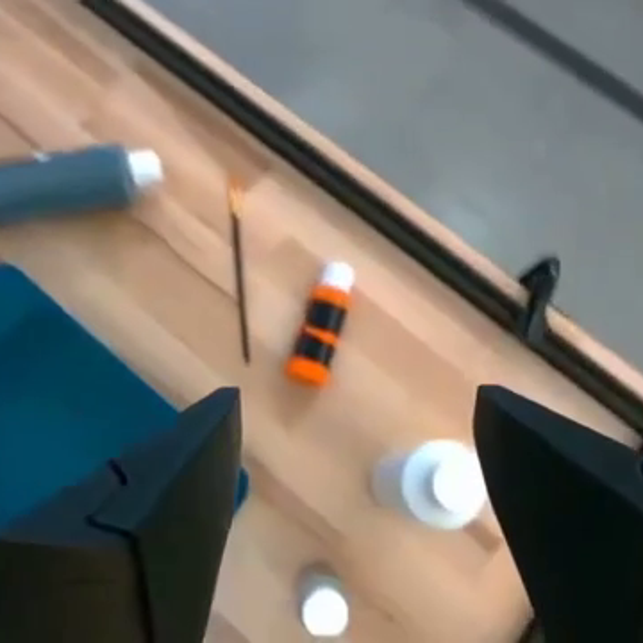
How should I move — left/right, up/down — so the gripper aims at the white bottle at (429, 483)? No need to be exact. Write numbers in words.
Right: two inches, down: five inches

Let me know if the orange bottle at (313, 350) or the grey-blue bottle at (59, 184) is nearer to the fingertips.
The orange bottle

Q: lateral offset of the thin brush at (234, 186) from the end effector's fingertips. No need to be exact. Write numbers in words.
Left: three inches

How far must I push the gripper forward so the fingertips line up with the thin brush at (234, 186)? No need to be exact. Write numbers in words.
Seventeen inches

